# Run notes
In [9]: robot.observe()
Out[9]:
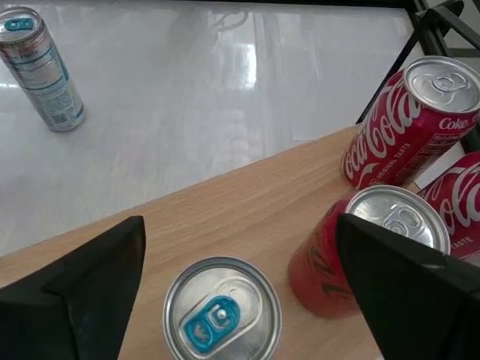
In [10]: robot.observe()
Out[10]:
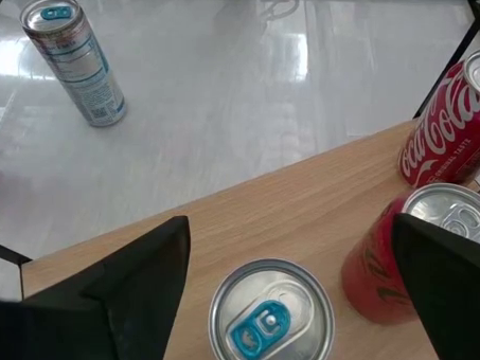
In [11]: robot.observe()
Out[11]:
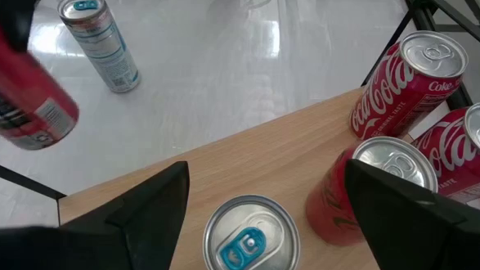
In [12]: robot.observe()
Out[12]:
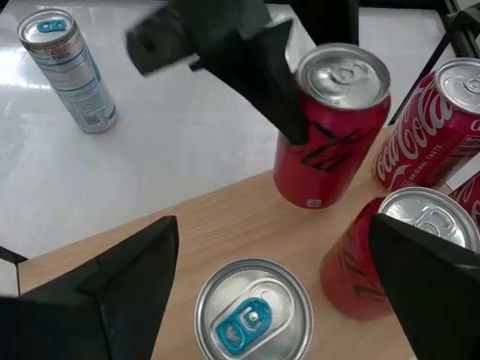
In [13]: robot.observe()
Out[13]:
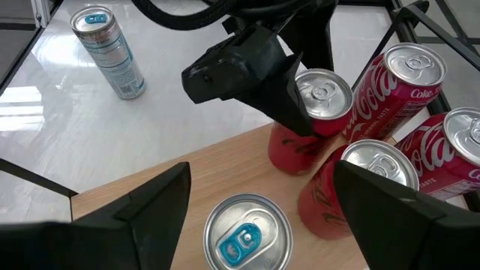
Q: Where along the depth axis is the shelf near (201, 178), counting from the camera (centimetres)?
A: Around 29.1 cm.
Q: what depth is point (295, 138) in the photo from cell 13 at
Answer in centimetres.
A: Around 22.7 cm.
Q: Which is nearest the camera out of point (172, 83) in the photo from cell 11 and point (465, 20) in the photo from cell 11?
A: Point (465, 20) in the photo from cell 11.
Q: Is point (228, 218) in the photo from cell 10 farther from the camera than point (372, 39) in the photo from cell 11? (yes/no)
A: No.
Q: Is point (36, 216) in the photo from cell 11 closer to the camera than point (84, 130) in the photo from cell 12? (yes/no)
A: Yes.
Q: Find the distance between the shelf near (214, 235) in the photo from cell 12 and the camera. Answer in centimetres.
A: Around 29.3 cm.
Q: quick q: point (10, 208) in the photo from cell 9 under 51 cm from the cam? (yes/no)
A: Yes.
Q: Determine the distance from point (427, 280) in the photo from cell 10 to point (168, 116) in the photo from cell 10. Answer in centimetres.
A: Around 37.7 cm.
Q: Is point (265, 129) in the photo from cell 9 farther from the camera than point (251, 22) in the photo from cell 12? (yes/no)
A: Yes.
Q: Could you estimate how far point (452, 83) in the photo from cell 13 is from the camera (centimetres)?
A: Around 40.2 cm.
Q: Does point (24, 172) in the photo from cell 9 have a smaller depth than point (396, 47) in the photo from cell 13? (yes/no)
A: No.
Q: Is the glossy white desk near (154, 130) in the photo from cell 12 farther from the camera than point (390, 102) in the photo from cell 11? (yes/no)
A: Yes.
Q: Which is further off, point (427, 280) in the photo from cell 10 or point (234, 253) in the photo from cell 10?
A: Point (234, 253) in the photo from cell 10.
